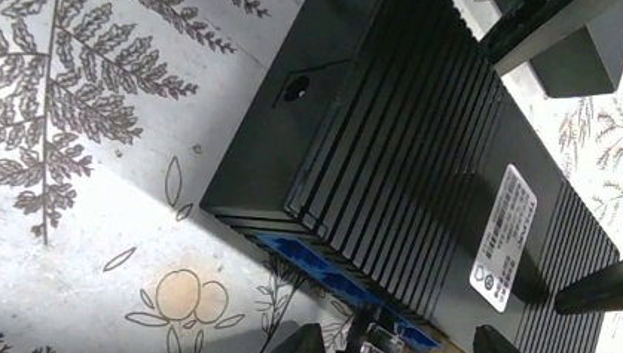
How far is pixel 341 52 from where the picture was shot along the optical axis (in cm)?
12.9

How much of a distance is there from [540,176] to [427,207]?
53 millimetres

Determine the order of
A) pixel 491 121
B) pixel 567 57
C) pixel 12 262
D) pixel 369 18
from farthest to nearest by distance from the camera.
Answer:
pixel 567 57
pixel 491 121
pixel 369 18
pixel 12 262

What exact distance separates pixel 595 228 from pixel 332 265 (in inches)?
4.46

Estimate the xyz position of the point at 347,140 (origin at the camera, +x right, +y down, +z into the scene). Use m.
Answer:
(0.007, -0.007, 0.123)

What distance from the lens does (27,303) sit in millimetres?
110

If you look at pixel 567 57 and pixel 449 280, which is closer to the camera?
pixel 449 280

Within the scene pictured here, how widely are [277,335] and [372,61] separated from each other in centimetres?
6.3

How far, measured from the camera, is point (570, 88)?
22.3cm

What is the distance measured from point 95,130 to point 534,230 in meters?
0.12

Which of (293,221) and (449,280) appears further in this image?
(449,280)

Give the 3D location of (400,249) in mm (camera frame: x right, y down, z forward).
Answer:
(19, 15, 134)

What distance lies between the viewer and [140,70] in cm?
12.5

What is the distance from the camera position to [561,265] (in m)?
0.18

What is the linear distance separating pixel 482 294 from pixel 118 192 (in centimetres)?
8.8

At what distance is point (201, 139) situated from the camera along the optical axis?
133 mm

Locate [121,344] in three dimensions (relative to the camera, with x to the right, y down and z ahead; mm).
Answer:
(-34, 31, 120)

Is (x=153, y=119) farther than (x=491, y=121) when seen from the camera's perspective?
No

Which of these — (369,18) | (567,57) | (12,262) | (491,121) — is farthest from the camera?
(567,57)

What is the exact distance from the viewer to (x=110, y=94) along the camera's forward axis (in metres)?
0.12

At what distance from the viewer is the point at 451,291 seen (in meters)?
0.15

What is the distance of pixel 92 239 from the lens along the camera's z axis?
0.12 metres
